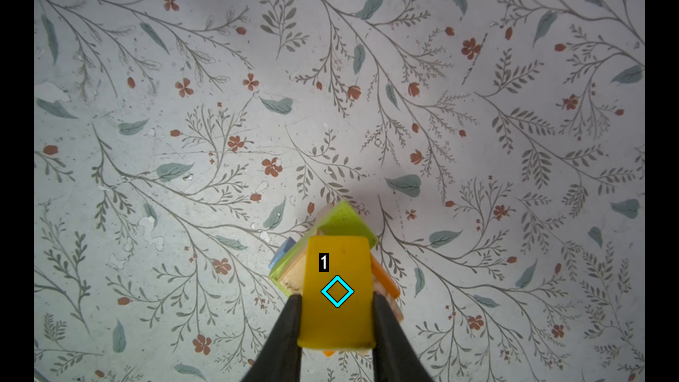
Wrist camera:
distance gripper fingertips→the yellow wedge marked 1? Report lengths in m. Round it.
Approximately 0.01 metres.
